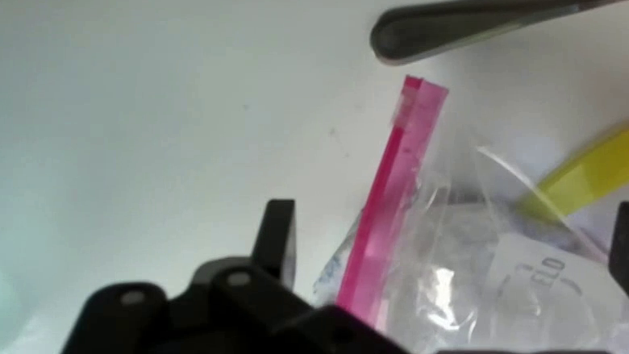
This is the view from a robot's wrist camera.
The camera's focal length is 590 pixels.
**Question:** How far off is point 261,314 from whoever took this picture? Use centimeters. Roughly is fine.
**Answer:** Approx. 10 cm

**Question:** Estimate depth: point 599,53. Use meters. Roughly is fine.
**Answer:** Approx. 0.22 m

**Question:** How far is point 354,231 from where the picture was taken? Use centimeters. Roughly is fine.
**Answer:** Approx. 25 cm

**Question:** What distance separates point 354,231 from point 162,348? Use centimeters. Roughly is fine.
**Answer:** Approx. 15 cm

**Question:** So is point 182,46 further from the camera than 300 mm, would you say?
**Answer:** No

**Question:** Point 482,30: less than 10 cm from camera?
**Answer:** No

